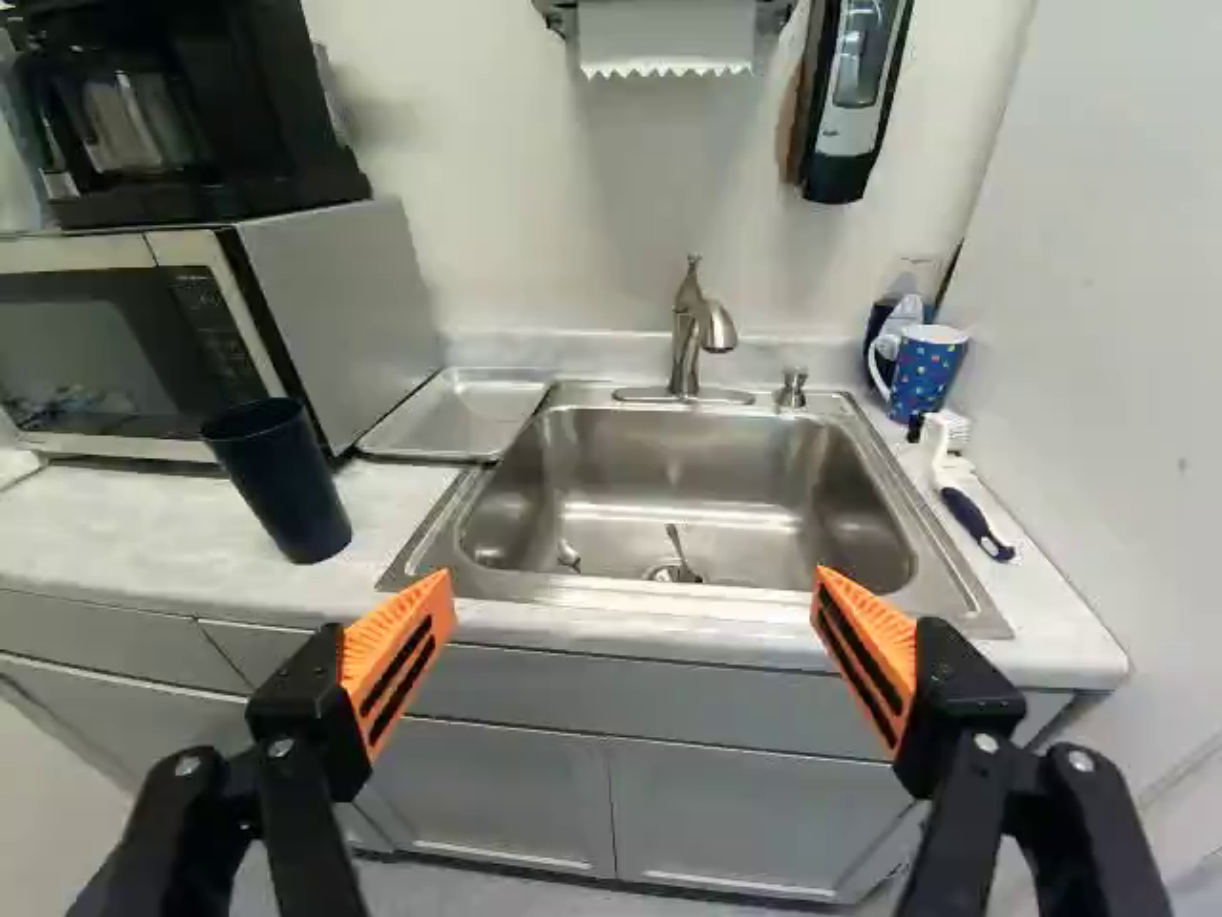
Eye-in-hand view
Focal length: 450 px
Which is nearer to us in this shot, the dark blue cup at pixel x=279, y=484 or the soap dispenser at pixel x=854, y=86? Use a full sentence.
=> Out of the dark blue cup at pixel x=279, y=484 and the soap dispenser at pixel x=854, y=86, closest to the camera is the dark blue cup.
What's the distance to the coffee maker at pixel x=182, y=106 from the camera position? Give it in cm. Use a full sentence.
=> The estimated depth of the coffee maker at pixel x=182, y=106 from the camera is 48.2 cm.
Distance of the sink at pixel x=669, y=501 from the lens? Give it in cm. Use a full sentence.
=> The range from the camera to the sink at pixel x=669, y=501 is 81.9 cm.
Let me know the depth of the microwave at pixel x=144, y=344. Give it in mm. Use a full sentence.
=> The microwave at pixel x=144, y=344 appears at a camera distance of 489 mm.
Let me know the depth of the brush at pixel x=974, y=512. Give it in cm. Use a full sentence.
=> Seen from the camera, the brush at pixel x=974, y=512 lies at a depth of 48.8 cm.
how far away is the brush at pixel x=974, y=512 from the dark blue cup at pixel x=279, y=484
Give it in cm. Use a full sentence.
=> The dark blue cup at pixel x=279, y=484 and the brush at pixel x=974, y=512 are 71.1 cm apart.
